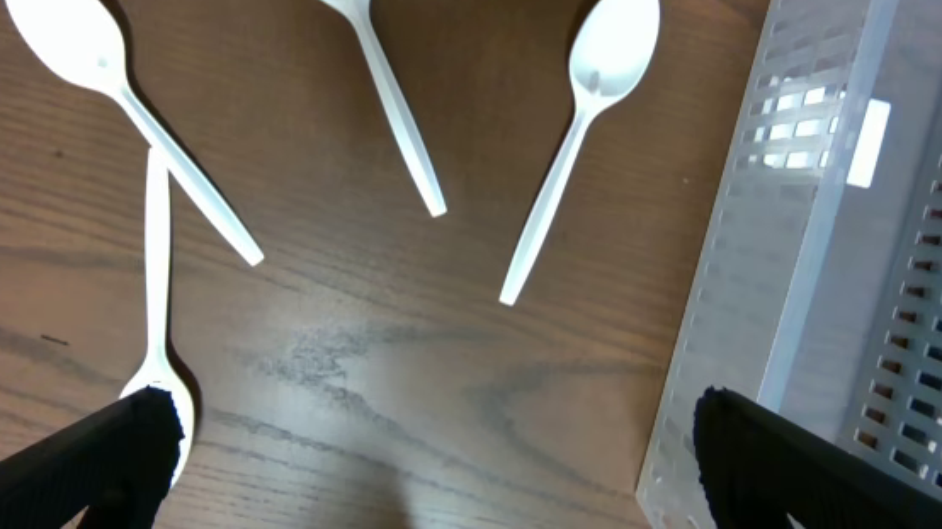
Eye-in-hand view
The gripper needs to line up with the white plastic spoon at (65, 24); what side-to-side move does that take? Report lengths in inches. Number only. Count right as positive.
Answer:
-6.5
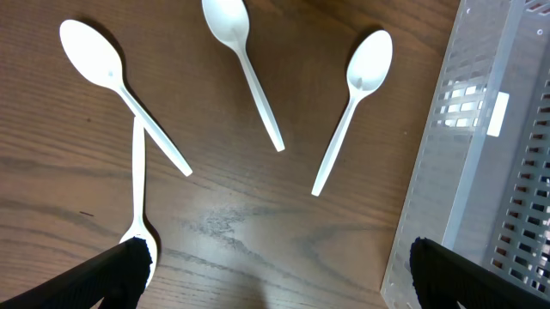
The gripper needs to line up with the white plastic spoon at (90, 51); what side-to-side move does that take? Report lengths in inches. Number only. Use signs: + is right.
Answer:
-6.6
